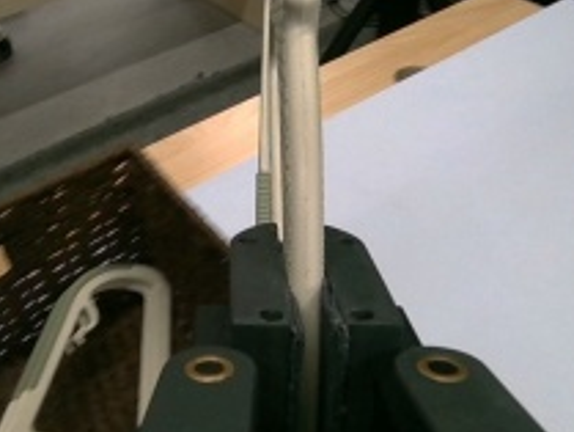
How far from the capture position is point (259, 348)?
78 millimetres

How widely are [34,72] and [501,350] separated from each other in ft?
5.51

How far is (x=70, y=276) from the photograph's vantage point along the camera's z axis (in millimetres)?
369

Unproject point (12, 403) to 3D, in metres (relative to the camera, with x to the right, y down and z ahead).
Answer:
(-0.161, 0.109, 0.331)

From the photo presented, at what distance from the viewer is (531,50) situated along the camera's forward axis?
2.194 feet

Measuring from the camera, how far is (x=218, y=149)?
56.7 centimetres

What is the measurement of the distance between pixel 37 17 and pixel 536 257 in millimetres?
1957

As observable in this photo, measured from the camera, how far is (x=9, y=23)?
1934 millimetres

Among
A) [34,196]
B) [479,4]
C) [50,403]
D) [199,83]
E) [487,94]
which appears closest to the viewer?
[34,196]

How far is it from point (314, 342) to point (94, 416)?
0.30m

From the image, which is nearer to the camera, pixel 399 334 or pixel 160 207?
pixel 399 334

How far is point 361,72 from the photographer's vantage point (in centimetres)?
66.9

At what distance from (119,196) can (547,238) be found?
1.054 feet

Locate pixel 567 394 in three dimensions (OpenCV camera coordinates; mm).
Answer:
(171, 110, 377)

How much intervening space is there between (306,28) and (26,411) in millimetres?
318

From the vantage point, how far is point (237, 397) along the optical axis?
66 millimetres

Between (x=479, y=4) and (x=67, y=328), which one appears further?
(x=479, y=4)

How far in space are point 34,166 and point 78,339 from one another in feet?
3.89

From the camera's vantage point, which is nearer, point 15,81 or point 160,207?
point 160,207

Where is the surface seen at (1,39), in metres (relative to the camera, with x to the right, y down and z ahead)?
(-0.873, -0.538, 1.761)

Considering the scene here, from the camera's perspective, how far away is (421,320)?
41.2cm

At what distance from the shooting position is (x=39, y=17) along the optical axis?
6.452 feet

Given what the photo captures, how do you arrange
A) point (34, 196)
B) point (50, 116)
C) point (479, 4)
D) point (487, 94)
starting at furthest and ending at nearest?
point (50, 116) → point (479, 4) → point (487, 94) → point (34, 196)
